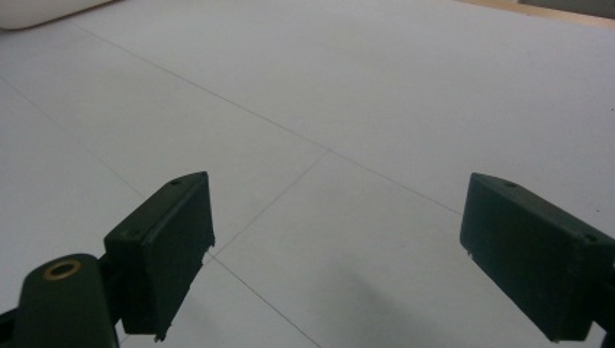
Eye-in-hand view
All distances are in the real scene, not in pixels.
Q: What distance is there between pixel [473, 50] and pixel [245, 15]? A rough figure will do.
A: The actual distance between pixel [473, 50] and pixel [245, 15] is close to 9 inches.
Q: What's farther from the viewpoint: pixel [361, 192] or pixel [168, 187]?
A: Of the two, pixel [361, 192] and pixel [168, 187], the farther is pixel [361, 192].
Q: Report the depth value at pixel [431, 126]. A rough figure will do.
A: The camera is separated from pixel [431, 126] by 8 inches.
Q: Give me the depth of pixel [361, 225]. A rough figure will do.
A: Pixel [361, 225] appears at a camera distance of 6 inches.
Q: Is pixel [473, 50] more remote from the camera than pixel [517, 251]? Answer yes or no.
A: Yes.
